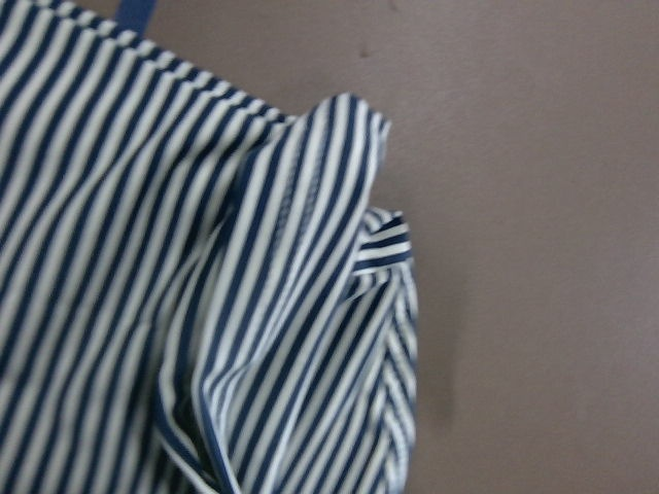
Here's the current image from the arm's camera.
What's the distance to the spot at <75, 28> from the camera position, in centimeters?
Around 13.8 cm

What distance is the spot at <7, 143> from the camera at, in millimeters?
Around 132 mm

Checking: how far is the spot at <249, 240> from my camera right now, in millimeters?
Around 136 mm

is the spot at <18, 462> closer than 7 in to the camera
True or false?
True

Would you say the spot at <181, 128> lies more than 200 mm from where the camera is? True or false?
False

